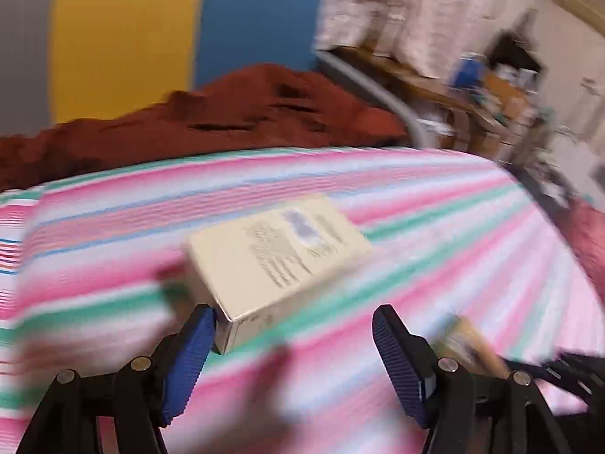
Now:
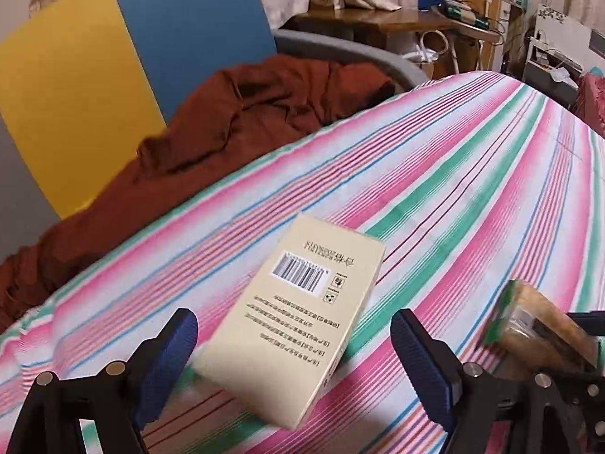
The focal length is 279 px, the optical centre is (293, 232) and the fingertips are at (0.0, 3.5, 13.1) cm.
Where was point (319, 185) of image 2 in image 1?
[325, 187]
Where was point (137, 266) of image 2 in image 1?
[146, 187]
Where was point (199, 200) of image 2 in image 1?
[221, 158]
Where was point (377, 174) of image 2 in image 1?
[373, 198]
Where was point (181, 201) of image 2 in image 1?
[201, 153]
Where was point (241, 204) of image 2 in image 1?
[258, 175]
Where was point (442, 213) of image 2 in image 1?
[416, 245]
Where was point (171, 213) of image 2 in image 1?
[191, 159]
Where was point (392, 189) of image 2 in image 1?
[381, 213]
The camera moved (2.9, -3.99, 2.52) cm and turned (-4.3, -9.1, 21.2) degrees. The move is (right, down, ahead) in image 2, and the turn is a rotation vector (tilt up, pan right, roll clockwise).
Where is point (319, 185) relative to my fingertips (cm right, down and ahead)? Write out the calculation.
In image 1: (325, 187)
Lens distortion: small
With the camera's turn undone = (325, 187) rotated by (4.3, 9.1, -21.2) degrees = (348, 147)
Shift in y = 147 - 185 = -38 px
Pixels from centre = 147 - 232 = -85 px
Depth = (focal length * move down - pixels from centre * move ahead) / shift = (279 * (-3.99) - (-85) * 2.52) / (-38) = (-1113.21 - (-214.2)) / (-38) = -899.01 / (-38) = 23.7 cm
Right of the camera = (x - centre x) * depth / focal length = (319 - 293) * 23.7 / 279 = 2.2 cm
Down from the camera = (y - centre y) * depth / focal length = (185 - 232) * 23.7 / 279 = -4.0 cm
Offset = (right, down, depth) - fingertips = (2.2, -4.0, 23.7) - (0.0, 3.5, 13.1) = (2.2, -7.5, 10.6) cm
Is that point where the fingertips would close? no
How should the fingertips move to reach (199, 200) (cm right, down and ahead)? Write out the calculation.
In image 1: (221, 158)
Lens distortion: small
With the camera's turn undone = (221, 158) rotated by (4.3, 9.1, -21.2) degrees = (240, 161)
Shift in x = 240 - 199 = 41 px
Pixels from centre = 240 - 293 = -53 px
Depth = (focal length * move right - pixels from centre * move ahead) / shift = (279 * 2.9 - (-53) * 2.52) / 41 = (809.1 - (-133.56)) / 41 = 942.66 / 41 = 23.0 cm
Right of the camera ~ -8.1 cm
Down from the camera ~ -2.8 cm
Offset = (right, down, depth) - fingertips = (-8.1, -2.8, 23.0) - (0.0, 3.5, 13.1) = (-8.1, -6.3, 9.9) cm
Is that point where the fingertips would close? no
